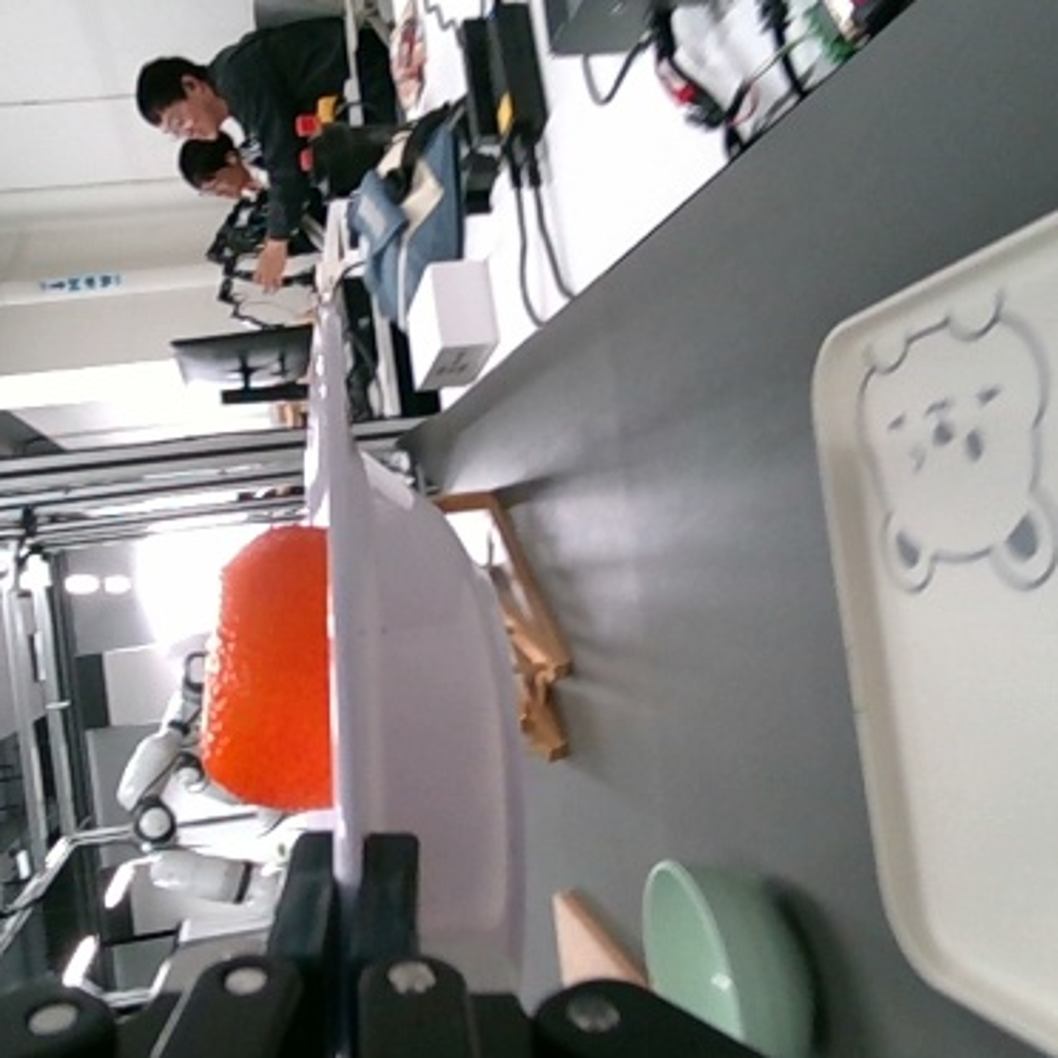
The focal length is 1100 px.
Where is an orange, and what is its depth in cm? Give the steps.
Pixel: (268, 649)
Endpoints: (261, 533), (268, 806)
Apparent size = sqrt((268 - 261)^2 + (806 - 533)^2) = 273 px
Real size ≈ 5.4 cm
Depth = focal length * real size / apparent size = 1100 * 5.4 / 273 = 21.8 cm
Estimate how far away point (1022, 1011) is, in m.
0.38
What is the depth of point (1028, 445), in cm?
35.9
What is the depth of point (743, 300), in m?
0.56
